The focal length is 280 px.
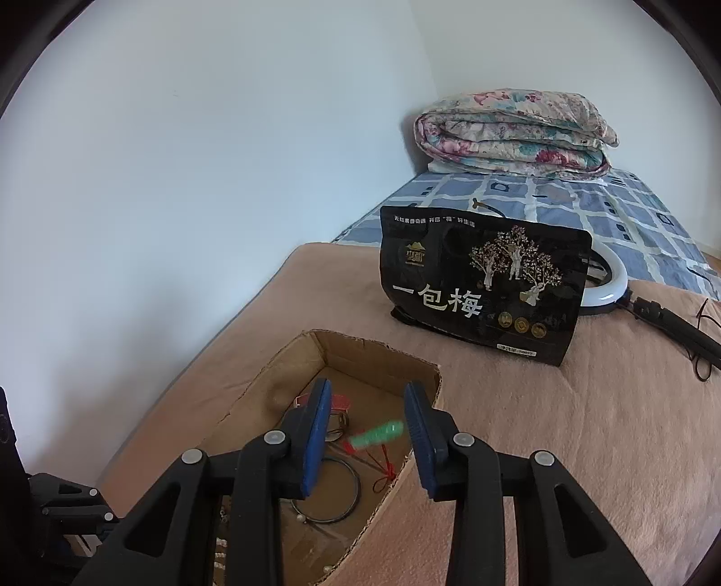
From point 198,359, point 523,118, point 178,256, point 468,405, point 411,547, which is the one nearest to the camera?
point 411,547

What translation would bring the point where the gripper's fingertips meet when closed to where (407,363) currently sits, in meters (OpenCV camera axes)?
(0.040, 0.009, 0.119)

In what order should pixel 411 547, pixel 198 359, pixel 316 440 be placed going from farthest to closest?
pixel 198 359 > pixel 411 547 > pixel 316 440

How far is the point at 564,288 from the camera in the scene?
0.210 metres

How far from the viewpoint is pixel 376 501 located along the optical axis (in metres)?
0.202

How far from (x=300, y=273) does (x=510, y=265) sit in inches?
15.55

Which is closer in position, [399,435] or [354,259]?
[399,435]

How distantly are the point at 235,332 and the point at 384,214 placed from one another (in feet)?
1.054

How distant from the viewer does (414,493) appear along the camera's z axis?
7.93 inches

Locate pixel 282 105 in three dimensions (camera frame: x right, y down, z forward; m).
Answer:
(-0.174, -0.452, 0.460)

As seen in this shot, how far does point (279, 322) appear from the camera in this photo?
0.439 m

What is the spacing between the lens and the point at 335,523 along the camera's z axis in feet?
0.628

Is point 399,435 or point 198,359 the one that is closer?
point 399,435

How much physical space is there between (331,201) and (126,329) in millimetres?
545

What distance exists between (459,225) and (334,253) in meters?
0.333

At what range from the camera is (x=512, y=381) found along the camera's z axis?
0.258 meters

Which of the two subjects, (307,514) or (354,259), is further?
(354,259)

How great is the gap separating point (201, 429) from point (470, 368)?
0.351 meters

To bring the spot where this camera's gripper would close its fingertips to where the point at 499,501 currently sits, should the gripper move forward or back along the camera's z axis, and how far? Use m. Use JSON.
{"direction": "back", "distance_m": 0.079}

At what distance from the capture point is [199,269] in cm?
42.2

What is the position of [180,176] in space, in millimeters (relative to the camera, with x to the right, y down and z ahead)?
(-301, -226, 345)

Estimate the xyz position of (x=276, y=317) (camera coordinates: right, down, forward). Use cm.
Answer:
(-14.4, 0.7, 45.2)

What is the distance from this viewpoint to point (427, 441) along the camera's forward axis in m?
0.079

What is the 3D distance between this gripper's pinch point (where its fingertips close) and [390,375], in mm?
150

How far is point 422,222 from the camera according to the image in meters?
0.287

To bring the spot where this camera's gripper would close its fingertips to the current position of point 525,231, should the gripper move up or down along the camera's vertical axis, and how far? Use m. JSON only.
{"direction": "up", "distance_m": 0.111}

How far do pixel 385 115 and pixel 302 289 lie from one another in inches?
27.44
